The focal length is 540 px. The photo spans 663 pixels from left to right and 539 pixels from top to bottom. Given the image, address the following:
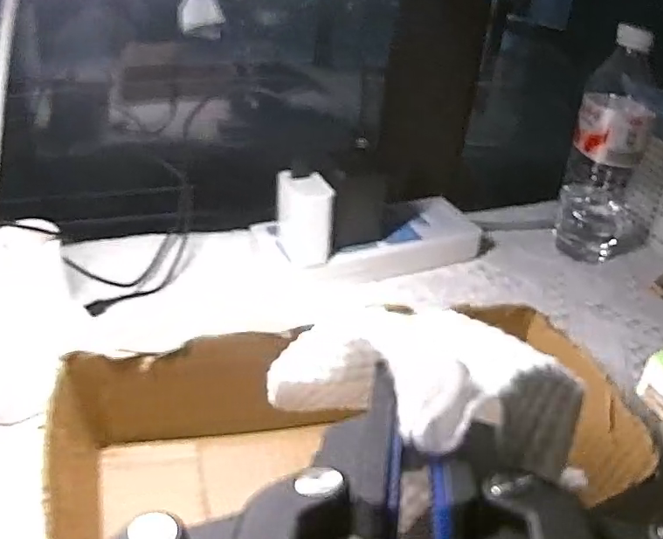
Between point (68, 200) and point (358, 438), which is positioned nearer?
point (358, 438)

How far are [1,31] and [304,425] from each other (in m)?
0.269

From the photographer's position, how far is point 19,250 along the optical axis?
11.73 inches

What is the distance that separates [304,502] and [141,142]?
0.450 m

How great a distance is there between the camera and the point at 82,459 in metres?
0.228

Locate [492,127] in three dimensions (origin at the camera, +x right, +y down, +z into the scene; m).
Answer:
(0.188, -0.170, 0.599)

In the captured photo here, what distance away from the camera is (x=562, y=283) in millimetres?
436

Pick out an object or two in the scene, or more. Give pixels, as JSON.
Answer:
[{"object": "white sock", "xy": [414, 371]}]

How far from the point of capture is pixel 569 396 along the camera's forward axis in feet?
0.377

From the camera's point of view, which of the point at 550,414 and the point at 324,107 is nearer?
the point at 550,414

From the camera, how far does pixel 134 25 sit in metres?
0.409

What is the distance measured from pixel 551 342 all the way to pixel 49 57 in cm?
43.9

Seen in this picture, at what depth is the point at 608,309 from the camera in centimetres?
40.7

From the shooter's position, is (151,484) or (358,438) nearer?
(358,438)

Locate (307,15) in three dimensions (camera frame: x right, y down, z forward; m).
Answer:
(-0.028, -0.242, 0.472)

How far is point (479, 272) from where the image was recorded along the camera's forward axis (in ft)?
1.462

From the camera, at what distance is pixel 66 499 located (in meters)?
0.193

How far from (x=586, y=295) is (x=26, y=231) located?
0.438m
